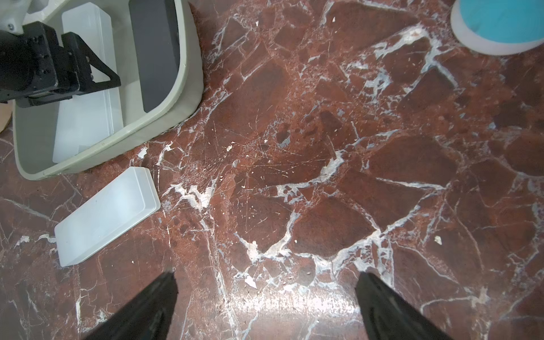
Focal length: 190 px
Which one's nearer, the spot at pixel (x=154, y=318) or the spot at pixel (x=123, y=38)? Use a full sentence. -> For the spot at pixel (x=154, y=318) versus the spot at pixel (x=123, y=38), closer to the camera is the spot at pixel (x=154, y=318).
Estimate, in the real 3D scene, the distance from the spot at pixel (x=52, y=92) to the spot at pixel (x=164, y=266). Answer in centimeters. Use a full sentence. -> The Euclidean distance from the spot at pixel (x=52, y=92) to the spot at pixel (x=164, y=266) measures 24.6 centimeters.
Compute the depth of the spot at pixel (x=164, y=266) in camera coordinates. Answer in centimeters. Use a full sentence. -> In camera coordinates, the spot at pixel (x=164, y=266) has a depth of 27.3 centimeters.
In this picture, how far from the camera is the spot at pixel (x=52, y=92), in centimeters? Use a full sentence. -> The spot at pixel (x=52, y=92) has a depth from the camera of 22.8 centimeters.
